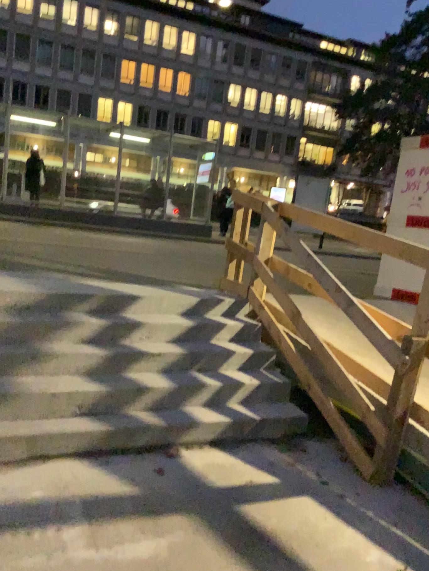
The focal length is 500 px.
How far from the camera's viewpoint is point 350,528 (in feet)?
9.16

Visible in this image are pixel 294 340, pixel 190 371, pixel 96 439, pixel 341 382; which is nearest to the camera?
pixel 96 439

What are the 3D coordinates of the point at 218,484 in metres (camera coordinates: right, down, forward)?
(0.03, 1.23, 3.12)

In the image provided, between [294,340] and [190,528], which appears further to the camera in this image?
[294,340]

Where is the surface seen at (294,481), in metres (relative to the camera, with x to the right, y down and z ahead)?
(0.51, 1.26, 3.24)

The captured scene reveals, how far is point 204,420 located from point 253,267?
1688 mm

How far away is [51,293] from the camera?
413 cm

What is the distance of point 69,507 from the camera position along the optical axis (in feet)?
8.92

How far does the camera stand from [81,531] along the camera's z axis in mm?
2530

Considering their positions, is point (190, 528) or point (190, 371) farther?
point (190, 371)

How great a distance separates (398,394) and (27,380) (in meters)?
2.45

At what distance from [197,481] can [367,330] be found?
4.78 feet

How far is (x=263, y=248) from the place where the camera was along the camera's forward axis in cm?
471

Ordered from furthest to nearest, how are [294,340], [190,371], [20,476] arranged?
[294,340], [190,371], [20,476]

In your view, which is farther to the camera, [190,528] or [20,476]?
[20,476]

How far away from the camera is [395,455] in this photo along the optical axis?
3253mm

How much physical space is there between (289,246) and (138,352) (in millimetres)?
1535

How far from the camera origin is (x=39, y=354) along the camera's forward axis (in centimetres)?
366

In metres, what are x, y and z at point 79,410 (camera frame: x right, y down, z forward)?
(-0.90, 0.84, 3.36)

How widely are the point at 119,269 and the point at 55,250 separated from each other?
0.62 meters

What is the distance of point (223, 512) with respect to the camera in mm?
2840

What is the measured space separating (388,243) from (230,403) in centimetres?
164

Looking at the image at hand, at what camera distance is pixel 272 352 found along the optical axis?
177 inches
